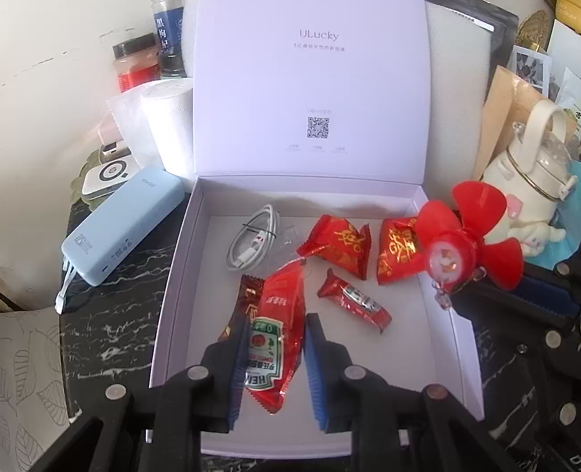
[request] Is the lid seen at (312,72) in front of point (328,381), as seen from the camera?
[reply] no
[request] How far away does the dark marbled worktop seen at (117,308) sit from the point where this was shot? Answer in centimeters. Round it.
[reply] The z-distance from the camera to the dark marbled worktop seen at (117,308) is 22 centimeters.
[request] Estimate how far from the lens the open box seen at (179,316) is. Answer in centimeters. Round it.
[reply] The z-distance from the camera to the open box seen at (179,316) is 19 centimeters.
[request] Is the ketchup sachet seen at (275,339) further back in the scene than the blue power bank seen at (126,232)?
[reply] no
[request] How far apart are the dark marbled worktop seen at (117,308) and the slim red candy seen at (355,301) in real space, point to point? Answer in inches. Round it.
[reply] The straight-line distance between the dark marbled worktop seen at (117,308) and the slim red candy seen at (355,301) is 9 inches.
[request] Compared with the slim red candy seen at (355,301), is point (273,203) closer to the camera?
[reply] no
